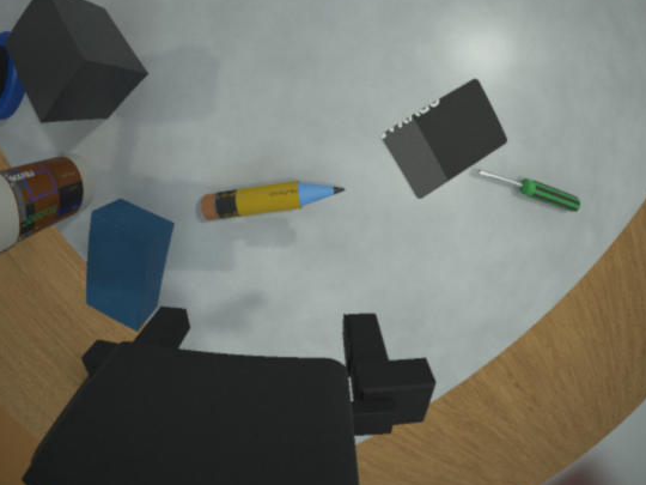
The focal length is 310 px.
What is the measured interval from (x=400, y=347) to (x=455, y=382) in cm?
8.8

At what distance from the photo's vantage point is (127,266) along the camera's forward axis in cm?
18.7

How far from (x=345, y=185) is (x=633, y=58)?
332 millimetres

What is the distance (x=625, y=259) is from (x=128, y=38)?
224.4 centimetres

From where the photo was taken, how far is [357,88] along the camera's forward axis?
0.187 m

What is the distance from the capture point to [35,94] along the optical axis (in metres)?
0.113

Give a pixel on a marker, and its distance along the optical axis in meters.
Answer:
(263, 199), 0.195 meters

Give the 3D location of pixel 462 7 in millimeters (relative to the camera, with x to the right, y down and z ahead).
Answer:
(100, -167, 162)

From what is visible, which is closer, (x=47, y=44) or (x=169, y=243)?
(x=47, y=44)

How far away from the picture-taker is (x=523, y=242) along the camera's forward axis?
0.745ft

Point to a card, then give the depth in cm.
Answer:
(445, 138), 19.8 cm

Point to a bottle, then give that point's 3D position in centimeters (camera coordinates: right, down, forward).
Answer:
[16, 205], at (-18.8, -2.0, 12.4)

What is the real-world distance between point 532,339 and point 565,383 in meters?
0.748

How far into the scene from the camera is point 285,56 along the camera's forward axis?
179mm

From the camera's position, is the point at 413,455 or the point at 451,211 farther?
the point at 413,455

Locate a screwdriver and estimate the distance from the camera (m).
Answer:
[541, 192], 0.198 m

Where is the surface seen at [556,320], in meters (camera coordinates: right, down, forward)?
(1.300, 0.445, 1.363)

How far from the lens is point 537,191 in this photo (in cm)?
19.8

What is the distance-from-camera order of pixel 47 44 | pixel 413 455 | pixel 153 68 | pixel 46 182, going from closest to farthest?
1. pixel 47 44
2. pixel 46 182
3. pixel 153 68
4. pixel 413 455

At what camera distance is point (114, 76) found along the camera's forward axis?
147 millimetres

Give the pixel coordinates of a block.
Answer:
[126,261]

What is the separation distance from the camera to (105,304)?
0.200m
